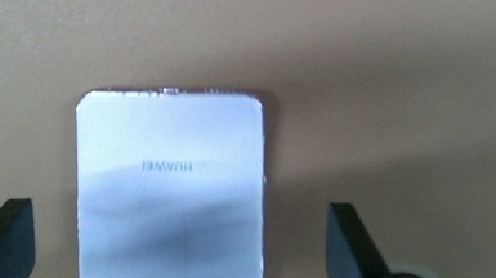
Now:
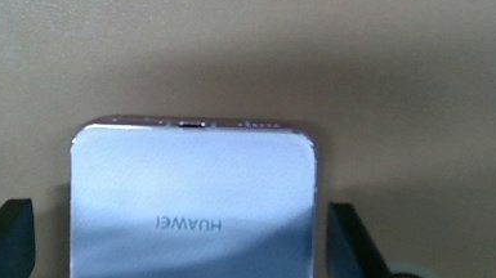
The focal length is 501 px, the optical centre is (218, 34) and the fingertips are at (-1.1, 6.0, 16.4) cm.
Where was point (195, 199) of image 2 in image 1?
[171, 148]
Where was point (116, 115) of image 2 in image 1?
[110, 85]
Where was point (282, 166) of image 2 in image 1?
[237, 121]
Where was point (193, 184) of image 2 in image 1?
[170, 137]
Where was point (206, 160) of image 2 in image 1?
[179, 117]
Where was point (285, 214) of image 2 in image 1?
[240, 158]
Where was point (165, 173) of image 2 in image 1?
[149, 128]
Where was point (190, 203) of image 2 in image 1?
[167, 152]
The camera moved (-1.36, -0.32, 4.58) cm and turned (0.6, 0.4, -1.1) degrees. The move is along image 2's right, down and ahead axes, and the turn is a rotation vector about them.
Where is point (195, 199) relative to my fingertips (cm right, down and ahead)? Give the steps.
In image 1: (171, 148)
Lens distortion: small
With the camera's turn undone = (171, 148) rotated by (-0.6, -0.4, 1.1) degrees = (165, 153)
Disparity in y = 153 - 199 = -46 px
Pixels from centre = 153 - 34 = 119 px
Depth = (focal length · move down - pixels from centre · move ahead) / disparity = (501 · (-0.32) - 119 · 4.58) / (-46) = (-160.32 - 545.02) / (-46) = -705.34 / (-46) = 15.3 cm
Right of the camera = (x - centre x) · depth / focal length = (195 - 218) · 15.3 / 501 = -0.7 cm
Down from the camera = (y - centre y) · depth / focal length = (199 - 34) · 15.3 / 501 = 5.0 cm
From the fingertips = (right, down, depth) - fingertips = (-0.7, 5.0, 15.3) - (-1.1, 6.0, 16.4) = (0.4, -1.0, -1.1) cm
Is that point where the fingertips would close? maybe
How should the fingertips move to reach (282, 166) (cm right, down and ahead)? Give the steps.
In image 1: (237, 121)
Lens distortion: small
With the camera's turn undone = (237, 121) rotated by (-0.6, -0.4, 1.1) degrees = (232, 127)
Disparity in x = 232 - 282 = -50 px
Pixels from centre = 232 - 218 = 14 px
Depth = (focal length · move right - pixels from centre · move ahead) / disparity = (501 · (-1.36) - 14 · 4.58) / (-50) = (-681.36 - 64.12) / (-50) = -745.48 / (-50) = 14.9 cm
Right of the camera = (x - centre x) · depth / focal length = (282 - 218) · 14.9 / 501 = 1.9 cm
Down from the camera = (y - centre y) · depth / focal length = (166 - 34) · 14.9 / 501 = 3.9 cm
From the fingertips = (right, down, depth) - fingertips = (1.9, 3.9, 14.9) - (-1.1, 6.0, 16.4) = (3.0, -2.1, -1.5) cm
Is that point where the fingertips would close? no
